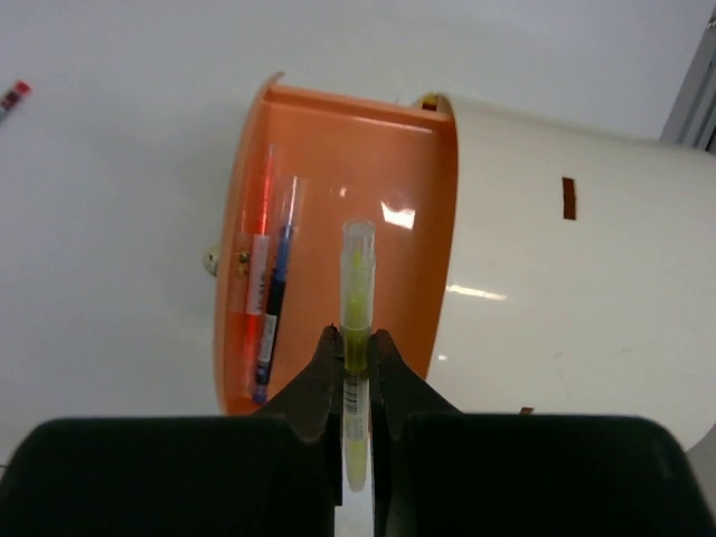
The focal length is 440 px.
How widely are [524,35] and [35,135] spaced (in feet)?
1.563

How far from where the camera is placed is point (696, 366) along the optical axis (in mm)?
218

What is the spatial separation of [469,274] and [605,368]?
8.6 centimetres

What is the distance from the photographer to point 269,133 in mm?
253

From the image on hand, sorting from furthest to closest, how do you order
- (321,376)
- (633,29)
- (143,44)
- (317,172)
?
(633,29)
(143,44)
(317,172)
(321,376)

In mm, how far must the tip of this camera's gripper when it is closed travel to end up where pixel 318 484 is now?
99

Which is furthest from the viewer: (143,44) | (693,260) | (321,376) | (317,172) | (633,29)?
(633,29)

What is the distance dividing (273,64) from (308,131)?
0.203 metres

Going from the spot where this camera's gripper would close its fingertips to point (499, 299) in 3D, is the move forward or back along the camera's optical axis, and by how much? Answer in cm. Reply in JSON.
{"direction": "forward", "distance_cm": 5.2}

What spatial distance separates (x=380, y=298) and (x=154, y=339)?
0.947 feet

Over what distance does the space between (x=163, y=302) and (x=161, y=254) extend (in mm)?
48

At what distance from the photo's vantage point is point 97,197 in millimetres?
418

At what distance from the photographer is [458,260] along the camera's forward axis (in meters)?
0.197

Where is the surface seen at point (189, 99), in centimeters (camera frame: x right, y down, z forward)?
(-16.6, -16.5, 41.2)

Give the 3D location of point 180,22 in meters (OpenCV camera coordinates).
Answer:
(-0.171, -0.231, 0.401)

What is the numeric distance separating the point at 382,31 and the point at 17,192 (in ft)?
1.241

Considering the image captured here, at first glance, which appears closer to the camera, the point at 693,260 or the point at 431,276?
the point at 693,260

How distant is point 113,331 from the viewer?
43.9 centimetres

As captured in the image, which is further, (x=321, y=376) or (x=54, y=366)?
(x=54, y=366)

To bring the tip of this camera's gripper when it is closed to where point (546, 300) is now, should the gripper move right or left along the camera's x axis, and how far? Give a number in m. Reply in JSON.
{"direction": "right", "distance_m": 0.086}

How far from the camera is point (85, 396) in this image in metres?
0.446

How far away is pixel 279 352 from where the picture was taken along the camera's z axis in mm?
273

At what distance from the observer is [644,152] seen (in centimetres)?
23.8

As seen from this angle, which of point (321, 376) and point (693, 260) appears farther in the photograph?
point (693, 260)

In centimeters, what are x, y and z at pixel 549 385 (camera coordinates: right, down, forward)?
(9.0, 5.5, 21.5)

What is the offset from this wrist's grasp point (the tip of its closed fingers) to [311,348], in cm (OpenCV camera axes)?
(-3.1, 2.5, 12.4)

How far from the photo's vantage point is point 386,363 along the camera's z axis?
0.362 ft
